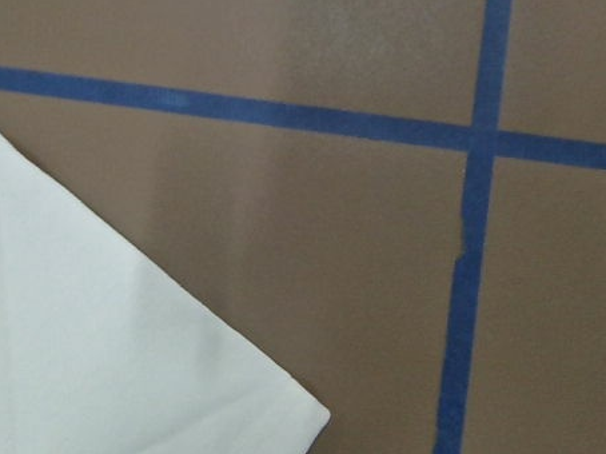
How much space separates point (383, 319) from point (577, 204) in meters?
0.084

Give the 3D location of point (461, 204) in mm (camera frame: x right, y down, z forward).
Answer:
(60, -8, 236)

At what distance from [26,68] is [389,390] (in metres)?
0.191

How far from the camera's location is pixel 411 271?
235 millimetres

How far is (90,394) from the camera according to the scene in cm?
23.4

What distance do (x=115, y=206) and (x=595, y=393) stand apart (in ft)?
0.630

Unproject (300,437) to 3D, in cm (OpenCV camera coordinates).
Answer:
(-0.1, 7.7, 23.0)

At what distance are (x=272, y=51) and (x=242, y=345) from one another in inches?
4.52

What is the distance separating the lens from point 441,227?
9.28 inches

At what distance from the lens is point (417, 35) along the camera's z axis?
0.790 feet

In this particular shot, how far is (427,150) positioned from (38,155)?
15.4 cm

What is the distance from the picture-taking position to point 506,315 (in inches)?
9.18

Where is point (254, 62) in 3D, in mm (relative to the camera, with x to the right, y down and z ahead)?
(-19, -66, 242)

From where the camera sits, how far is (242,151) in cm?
23.9

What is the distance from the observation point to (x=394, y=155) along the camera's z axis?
238 mm

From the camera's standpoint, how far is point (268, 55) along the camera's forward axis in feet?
0.793

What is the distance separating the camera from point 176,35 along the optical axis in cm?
24.3

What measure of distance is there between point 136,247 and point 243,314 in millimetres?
49
